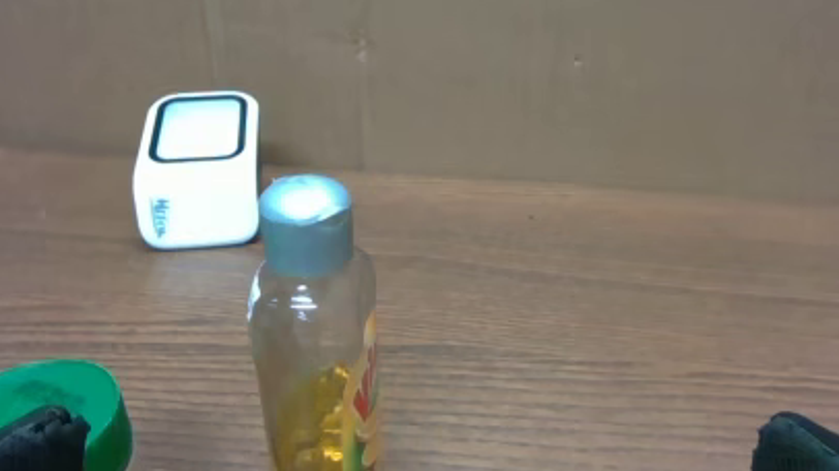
Depth-wise, along the approach, the yellow bottle seen at <311, 294> lies in front of the fingers by 120mm.
With respect to the gripper tips, the lateral displacement of the green-lidded jar seen at <73, 385> is 139mm to the left.
Looking down the gripper's axis, the fingertips are behind the green-lidded jar seen at <73, 385> by 128mm.
The arm's lateral step to align the jaws with the yellow bottle seen at <311, 294> is 43mm to the left.
